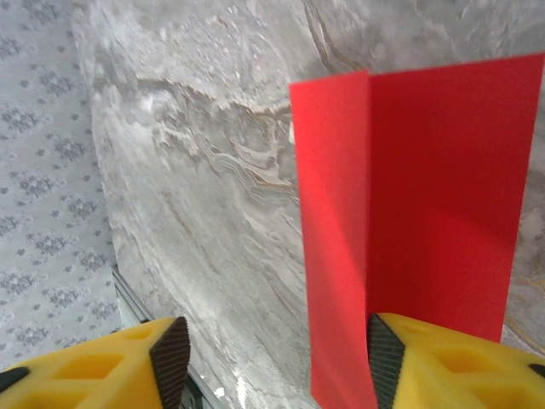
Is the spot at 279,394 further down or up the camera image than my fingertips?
down

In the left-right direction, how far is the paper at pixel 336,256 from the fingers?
3 cm to the right

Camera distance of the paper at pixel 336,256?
17 cm

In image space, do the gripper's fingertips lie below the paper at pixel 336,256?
yes

